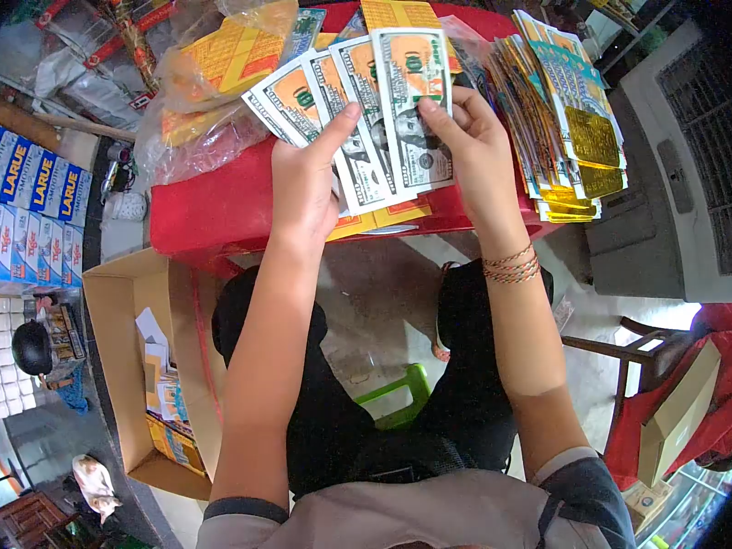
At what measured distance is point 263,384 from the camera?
0.24 metres

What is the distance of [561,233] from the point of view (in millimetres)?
781

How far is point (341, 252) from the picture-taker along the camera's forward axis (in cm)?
79.1

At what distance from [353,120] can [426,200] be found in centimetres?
12.3

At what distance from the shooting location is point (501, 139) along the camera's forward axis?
198 millimetres

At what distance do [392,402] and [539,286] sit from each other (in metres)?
0.65

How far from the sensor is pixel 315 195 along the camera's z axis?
8.06 inches

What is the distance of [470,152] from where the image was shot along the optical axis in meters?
0.19

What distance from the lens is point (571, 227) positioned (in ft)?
2.53

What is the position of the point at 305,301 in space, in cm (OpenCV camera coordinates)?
(-5.4, 2.4, 24.9)

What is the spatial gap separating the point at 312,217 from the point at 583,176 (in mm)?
304

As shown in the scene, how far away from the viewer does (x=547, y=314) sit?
0.775 ft

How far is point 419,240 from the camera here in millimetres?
775

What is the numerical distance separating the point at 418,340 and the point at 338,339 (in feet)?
0.74

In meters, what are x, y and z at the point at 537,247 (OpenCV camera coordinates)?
(0.560, -0.090, 0.795)

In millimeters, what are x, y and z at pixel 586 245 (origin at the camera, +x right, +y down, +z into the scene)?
(771, -107, 760)

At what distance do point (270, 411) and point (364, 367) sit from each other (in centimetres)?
55.1
